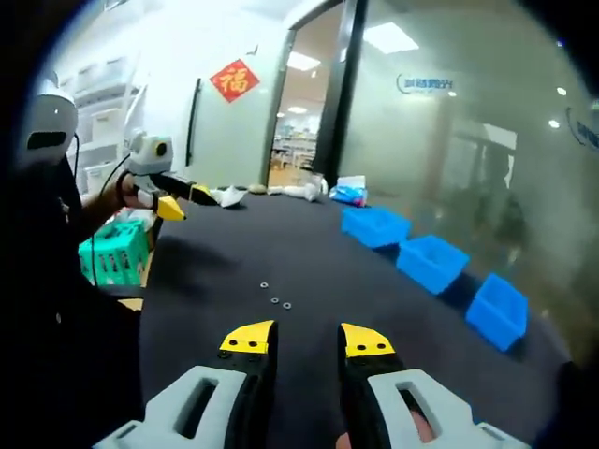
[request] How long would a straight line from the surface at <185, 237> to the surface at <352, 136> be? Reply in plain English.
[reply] Estimated: 78.7cm.
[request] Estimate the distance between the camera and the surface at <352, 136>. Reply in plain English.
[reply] Depth: 81.5cm.
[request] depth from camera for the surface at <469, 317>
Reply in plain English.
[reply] 22.0cm from the camera.
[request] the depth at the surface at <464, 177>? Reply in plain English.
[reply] Its depth is about 42.5cm.
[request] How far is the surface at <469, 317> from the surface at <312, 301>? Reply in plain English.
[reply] They're about 26.3cm apart.
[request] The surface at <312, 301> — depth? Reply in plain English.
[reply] I'd say 24.7cm.
